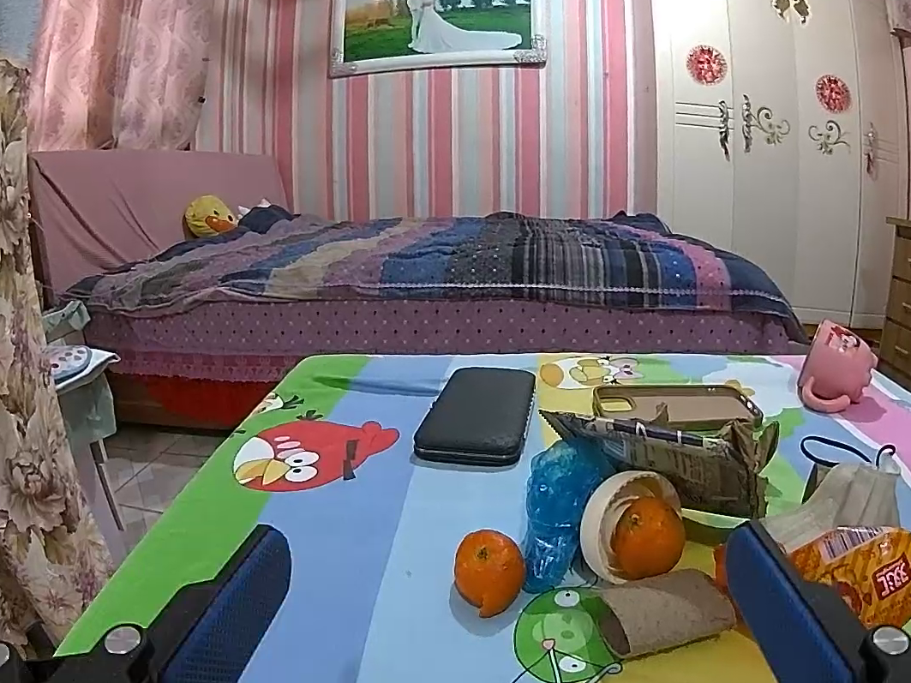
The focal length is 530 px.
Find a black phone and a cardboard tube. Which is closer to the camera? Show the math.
Black phone: pixel (478, 418), depth ≈ 42.3 cm
Cardboard tube: pixel (678, 608), depth ≈ 21.0 cm
Depths: 21.0 < 42.3
Closer to the camera: cardboard tube
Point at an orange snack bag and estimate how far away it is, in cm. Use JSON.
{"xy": [873, 569], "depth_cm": 19.4}
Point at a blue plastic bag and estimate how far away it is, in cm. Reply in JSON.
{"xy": [564, 472], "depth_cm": 28.6}
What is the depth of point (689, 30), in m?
2.149
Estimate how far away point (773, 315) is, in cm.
117.0
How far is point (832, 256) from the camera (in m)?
2.449
